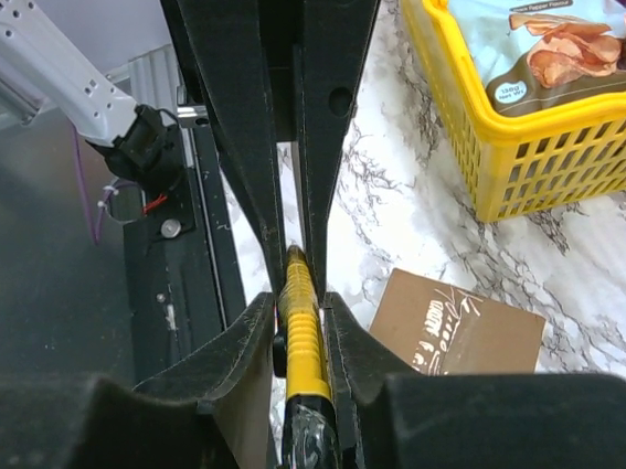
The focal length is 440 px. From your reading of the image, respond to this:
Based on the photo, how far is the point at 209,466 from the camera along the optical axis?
6.3 cm

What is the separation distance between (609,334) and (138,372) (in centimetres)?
54.8

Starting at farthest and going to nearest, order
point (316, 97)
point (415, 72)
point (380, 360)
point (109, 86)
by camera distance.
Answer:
1. point (415, 72)
2. point (109, 86)
3. point (316, 97)
4. point (380, 360)

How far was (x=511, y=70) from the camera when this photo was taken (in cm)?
39.9

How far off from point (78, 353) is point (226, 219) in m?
0.269

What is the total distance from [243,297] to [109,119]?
26.6 centimetres

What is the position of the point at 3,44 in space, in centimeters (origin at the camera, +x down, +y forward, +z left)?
(-17.5, 40.2, 28.4)

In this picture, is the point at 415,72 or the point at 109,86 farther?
the point at 415,72

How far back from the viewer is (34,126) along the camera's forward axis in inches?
31.27

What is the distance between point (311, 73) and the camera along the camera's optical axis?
0.133 meters

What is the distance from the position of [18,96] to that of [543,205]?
33.86 inches

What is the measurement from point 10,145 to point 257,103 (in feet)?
2.791

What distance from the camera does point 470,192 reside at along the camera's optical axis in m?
0.514

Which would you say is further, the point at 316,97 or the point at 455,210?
the point at 455,210

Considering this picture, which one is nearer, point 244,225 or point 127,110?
point 127,110

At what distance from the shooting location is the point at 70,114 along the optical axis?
491 mm

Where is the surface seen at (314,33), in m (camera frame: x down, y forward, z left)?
(-0.058, 0.125, 0.000)

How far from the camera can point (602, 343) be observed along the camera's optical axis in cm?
44.1

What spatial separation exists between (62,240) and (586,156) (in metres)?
0.699

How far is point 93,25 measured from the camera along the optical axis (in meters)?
0.732

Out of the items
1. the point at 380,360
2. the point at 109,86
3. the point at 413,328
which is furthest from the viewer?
the point at 109,86

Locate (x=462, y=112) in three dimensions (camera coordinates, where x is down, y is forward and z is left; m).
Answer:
(-0.119, 0.422, -0.145)

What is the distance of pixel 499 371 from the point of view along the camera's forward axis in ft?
1.208
